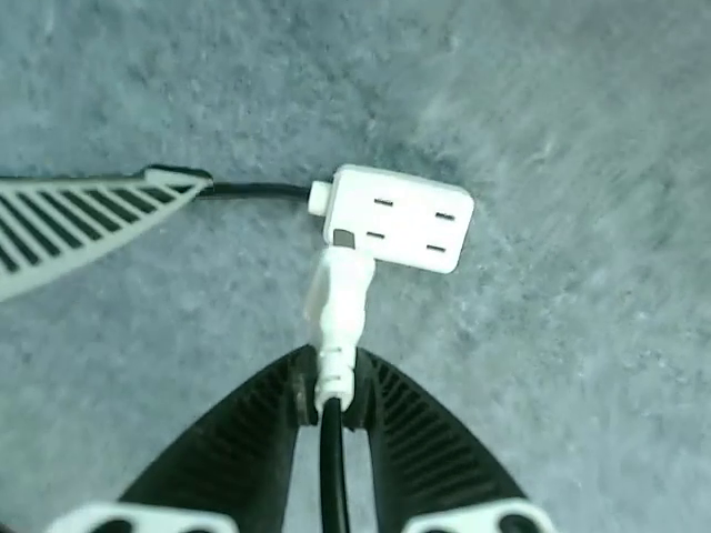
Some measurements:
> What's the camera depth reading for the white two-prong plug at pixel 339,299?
4.9in
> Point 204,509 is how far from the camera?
3.0in
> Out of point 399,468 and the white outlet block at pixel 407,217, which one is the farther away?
the white outlet block at pixel 407,217
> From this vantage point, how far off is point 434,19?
6.7in
